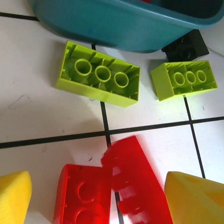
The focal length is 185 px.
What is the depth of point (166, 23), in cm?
12.4
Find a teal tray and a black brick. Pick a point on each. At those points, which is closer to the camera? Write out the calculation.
Teal tray: at (123, 28), depth ≈ 13.1 cm
Black brick: at (186, 46), depth ≈ 17.5 cm
Comparison: 13.1 < 17.5
Closer to the camera: teal tray
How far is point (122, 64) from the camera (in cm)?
14.8
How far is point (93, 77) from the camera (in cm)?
13.8
